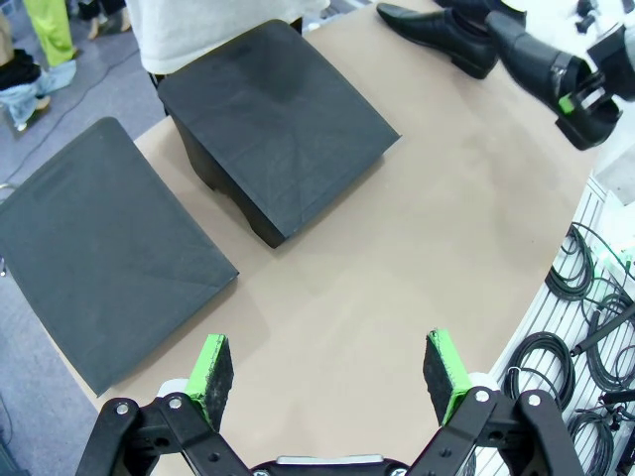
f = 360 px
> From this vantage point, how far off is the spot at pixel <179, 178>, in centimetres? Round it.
About 47 cm from the camera.
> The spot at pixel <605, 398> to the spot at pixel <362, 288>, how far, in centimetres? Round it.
My estimate is 57 cm.
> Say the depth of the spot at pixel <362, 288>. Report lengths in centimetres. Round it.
Maybe 44 cm.
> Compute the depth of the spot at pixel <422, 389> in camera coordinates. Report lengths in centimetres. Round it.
40 cm or so.
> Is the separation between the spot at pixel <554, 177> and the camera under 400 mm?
Nope.
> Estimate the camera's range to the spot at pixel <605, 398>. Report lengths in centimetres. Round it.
The depth is 49 cm.
